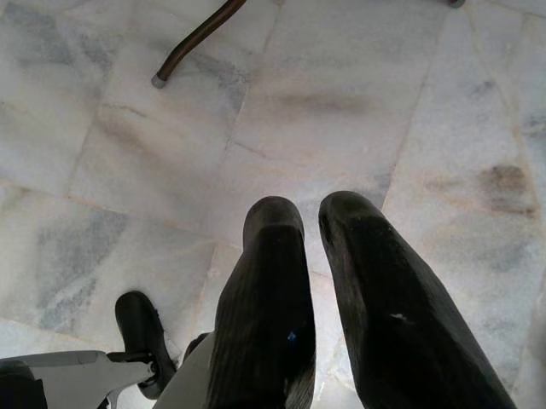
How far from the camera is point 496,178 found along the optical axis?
667 millimetres

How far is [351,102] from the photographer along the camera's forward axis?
0.684m

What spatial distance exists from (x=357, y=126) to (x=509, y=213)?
337 mm

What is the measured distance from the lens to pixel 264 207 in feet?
0.301

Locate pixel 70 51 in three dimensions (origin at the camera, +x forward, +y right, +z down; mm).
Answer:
(711, -424, -310)

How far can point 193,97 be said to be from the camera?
69.0cm

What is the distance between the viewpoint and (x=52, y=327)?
64.6cm

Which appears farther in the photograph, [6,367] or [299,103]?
[299,103]

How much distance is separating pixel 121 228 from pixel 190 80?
324 millimetres

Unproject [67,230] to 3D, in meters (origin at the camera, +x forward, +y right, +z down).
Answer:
(0.665, -0.401, 0.058)

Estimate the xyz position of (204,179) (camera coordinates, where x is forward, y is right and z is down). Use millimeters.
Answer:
(670, -136, -42)

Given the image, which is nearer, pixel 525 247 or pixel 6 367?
pixel 6 367

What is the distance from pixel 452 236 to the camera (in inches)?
25.86

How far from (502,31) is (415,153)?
31.7cm

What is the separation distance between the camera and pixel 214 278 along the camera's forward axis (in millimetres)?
647

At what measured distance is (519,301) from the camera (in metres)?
0.646

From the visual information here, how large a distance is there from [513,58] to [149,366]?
0.900m

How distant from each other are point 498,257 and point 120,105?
79.6cm

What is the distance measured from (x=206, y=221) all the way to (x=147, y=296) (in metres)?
0.181

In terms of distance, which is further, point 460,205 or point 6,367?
point 460,205

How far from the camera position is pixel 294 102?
68.5 centimetres
